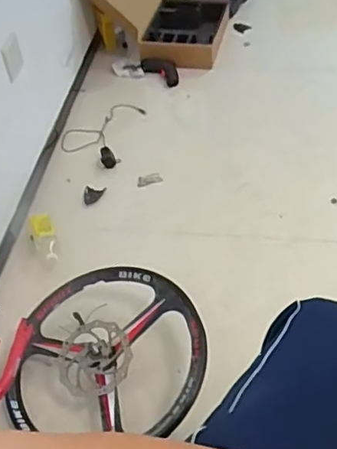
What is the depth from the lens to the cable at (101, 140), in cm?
177.3
